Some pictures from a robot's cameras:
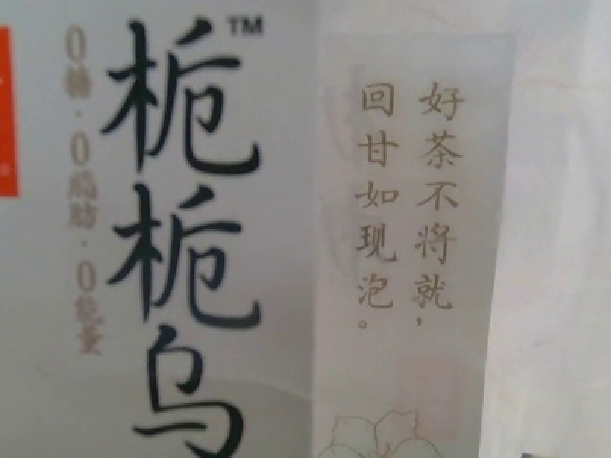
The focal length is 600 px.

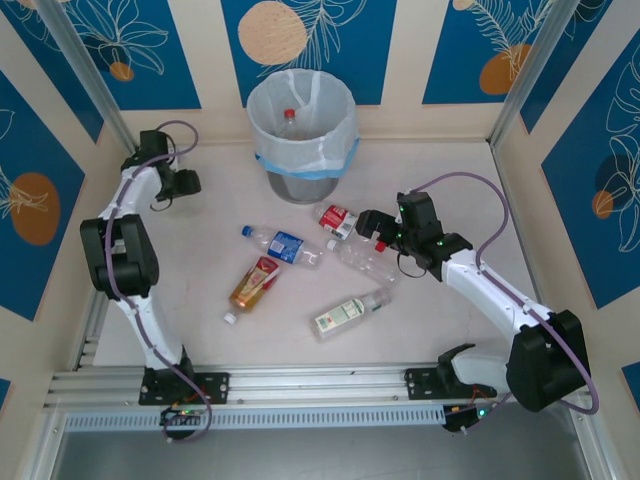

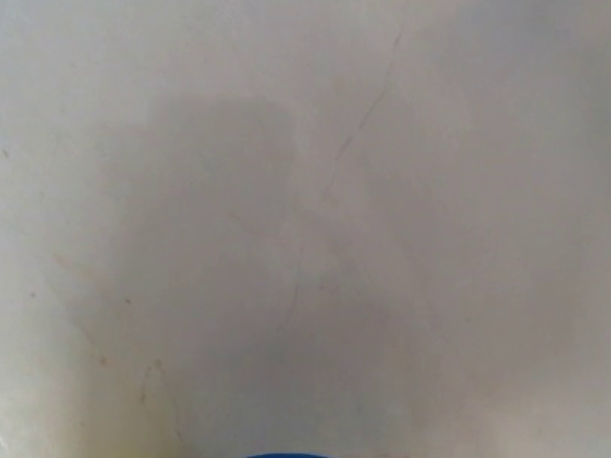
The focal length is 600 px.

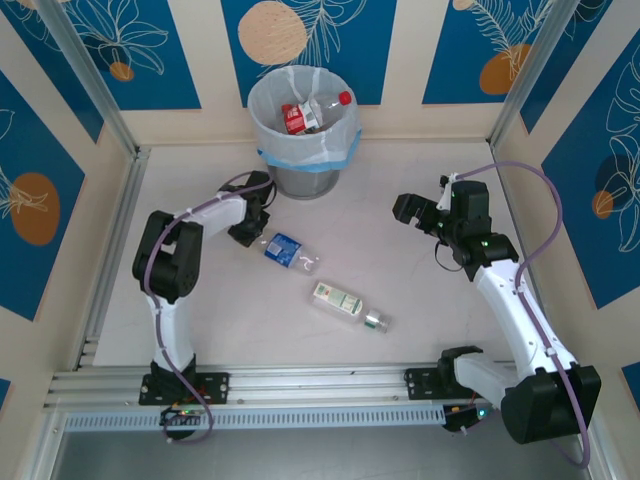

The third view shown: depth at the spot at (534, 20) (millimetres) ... 98
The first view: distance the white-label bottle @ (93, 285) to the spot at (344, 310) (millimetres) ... 144
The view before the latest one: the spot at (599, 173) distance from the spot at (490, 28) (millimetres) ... 31
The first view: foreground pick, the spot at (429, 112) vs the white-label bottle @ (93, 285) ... white-label bottle @ (93, 285)
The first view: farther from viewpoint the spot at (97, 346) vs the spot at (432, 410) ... spot at (432, 410)
